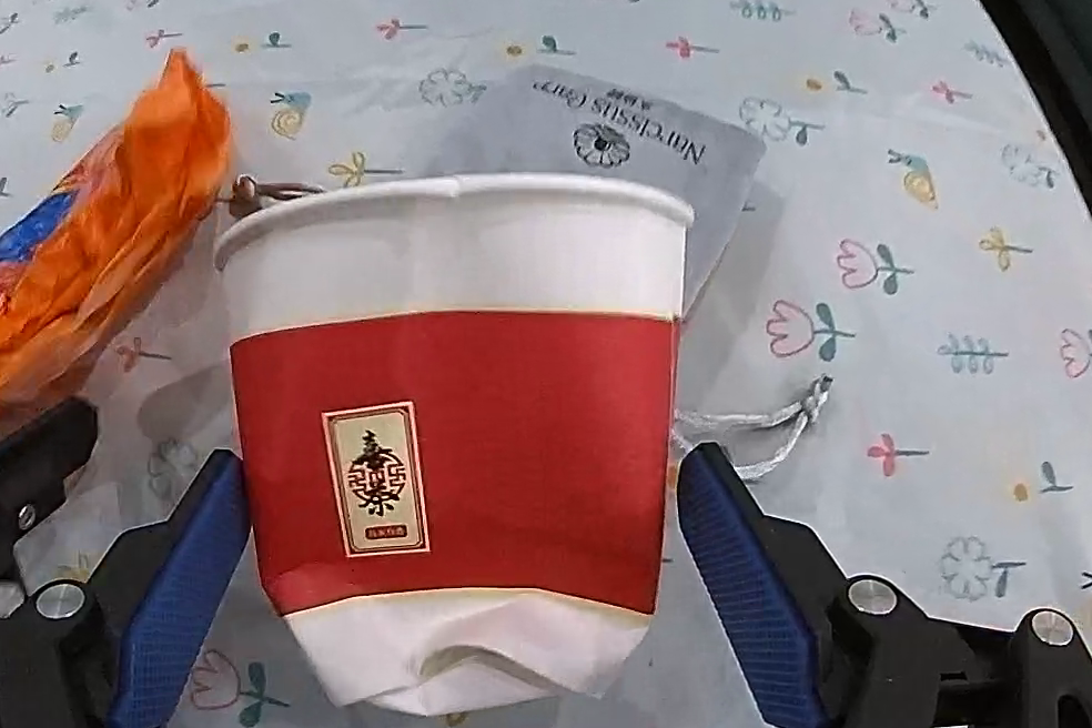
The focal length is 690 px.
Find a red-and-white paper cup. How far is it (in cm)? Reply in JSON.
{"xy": [458, 357], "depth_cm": 10.1}
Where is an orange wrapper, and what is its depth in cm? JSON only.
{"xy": [39, 302], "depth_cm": 15.7}
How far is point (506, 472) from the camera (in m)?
0.100
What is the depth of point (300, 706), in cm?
12.5
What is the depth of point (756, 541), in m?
0.087
